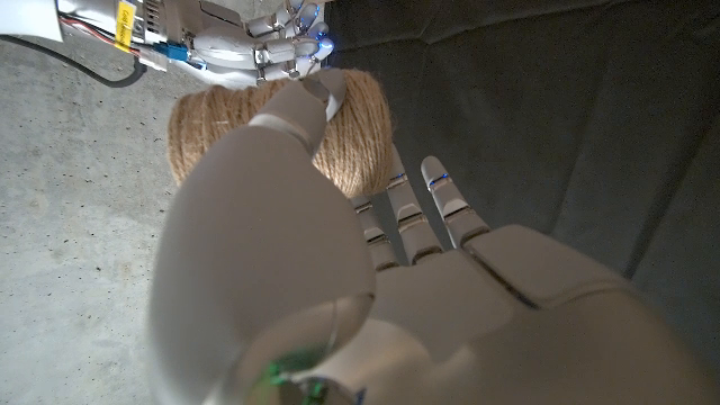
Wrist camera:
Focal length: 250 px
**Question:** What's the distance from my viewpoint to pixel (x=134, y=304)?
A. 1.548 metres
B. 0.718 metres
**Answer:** B. 0.718 metres

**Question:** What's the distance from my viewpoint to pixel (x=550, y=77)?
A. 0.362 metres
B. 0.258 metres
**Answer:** A. 0.362 metres

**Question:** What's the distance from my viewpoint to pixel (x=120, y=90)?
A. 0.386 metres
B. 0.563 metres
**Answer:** B. 0.563 metres

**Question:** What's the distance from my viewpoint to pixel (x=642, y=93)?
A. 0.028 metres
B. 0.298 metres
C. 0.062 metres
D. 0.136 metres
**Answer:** B. 0.298 metres

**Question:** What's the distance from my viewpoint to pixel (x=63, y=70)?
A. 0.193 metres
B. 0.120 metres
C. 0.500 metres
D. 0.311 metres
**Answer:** C. 0.500 metres

